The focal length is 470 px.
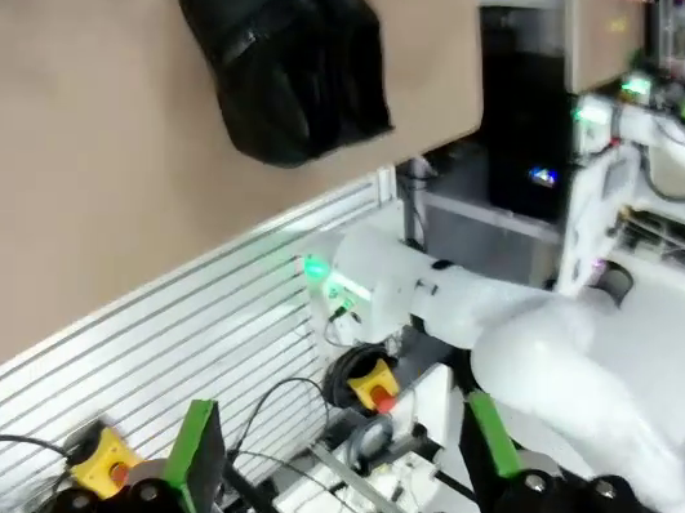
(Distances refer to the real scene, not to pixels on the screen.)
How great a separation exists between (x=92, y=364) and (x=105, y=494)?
6.56 inches

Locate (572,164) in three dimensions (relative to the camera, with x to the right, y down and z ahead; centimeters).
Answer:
(79.9, -33.0, 148.1)

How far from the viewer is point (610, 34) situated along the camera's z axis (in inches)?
57.28

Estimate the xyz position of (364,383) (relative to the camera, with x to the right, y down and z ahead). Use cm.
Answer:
(4.0, 23.4, 83.9)

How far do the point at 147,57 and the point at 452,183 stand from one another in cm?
202.8

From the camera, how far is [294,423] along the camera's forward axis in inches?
31.89

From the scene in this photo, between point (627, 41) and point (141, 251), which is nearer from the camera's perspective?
point (141, 251)

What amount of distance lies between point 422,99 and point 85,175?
431 mm

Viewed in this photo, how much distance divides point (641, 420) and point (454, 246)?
202.8 cm

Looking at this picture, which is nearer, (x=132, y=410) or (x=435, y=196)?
(x=132, y=410)

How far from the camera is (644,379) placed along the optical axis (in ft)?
9.006

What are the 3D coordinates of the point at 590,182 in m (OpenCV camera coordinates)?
(0.928, -0.288, 1.578)

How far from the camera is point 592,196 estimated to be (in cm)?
164.7

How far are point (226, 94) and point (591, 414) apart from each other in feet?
1.683

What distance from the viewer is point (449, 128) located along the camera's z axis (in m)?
0.656

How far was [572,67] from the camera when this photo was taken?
1.260 metres

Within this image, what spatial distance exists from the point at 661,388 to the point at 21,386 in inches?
137.19

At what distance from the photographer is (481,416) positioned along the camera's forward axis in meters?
0.119

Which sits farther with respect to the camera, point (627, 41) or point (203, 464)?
point (627, 41)

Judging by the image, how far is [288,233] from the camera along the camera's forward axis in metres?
0.683

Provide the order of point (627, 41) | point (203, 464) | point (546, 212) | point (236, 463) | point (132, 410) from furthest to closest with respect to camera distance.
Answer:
point (546, 212), point (627, 41), point (236, 463), point (132, 410), point (203, 464)

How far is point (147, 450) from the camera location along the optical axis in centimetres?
60.2

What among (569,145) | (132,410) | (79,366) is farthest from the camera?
(569,145)
